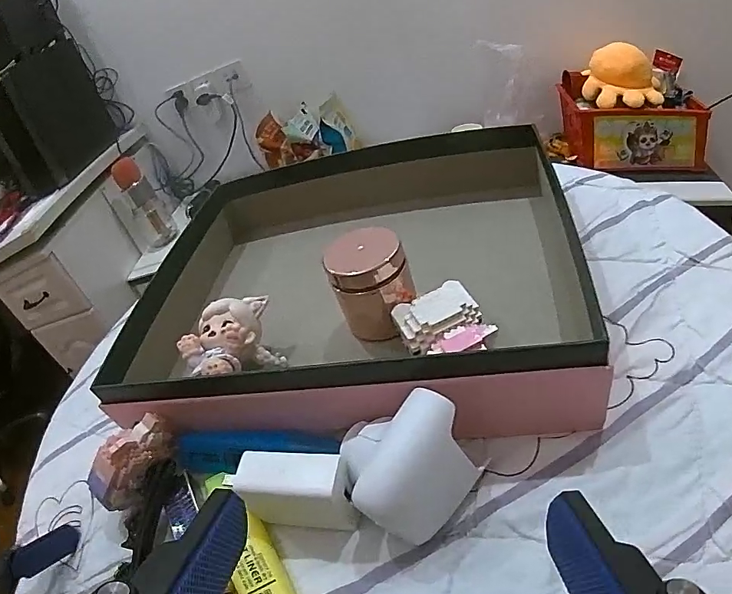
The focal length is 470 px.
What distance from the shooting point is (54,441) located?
1.018ft

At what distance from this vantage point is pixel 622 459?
18.3 centimetres

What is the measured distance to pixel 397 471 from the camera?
17.2 cm

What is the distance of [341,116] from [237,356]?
102.6 centimetres

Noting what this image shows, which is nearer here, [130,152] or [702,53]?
[702,53]

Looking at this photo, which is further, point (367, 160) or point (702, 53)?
point (702, 53)

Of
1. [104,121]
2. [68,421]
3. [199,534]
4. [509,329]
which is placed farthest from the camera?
[104,121]

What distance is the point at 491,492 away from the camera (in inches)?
7.62

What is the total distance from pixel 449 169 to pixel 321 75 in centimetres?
91.7

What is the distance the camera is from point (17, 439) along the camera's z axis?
1.482m

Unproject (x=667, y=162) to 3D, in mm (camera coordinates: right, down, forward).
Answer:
(677, -339, 900)

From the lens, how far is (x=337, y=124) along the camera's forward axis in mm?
1117

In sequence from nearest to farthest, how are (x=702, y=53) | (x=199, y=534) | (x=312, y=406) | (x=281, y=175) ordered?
(x=199, y=534) < (x=312, y=406) < (x=281, y=175) < (x=702, y=53)

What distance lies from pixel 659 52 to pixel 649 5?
0.127 m

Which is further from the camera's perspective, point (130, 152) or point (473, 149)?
point (130, 152)

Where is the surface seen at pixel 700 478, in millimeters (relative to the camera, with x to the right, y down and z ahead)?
(150, 76, 162)

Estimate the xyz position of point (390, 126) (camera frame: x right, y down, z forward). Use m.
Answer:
(0.058, -0.456, 1.204)

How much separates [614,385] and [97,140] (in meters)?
1.341

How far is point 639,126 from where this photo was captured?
0.861 metres

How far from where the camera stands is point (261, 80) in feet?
3.798

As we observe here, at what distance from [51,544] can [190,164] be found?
1.290 meters

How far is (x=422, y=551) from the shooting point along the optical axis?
0.598ft

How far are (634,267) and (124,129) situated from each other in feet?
4.676
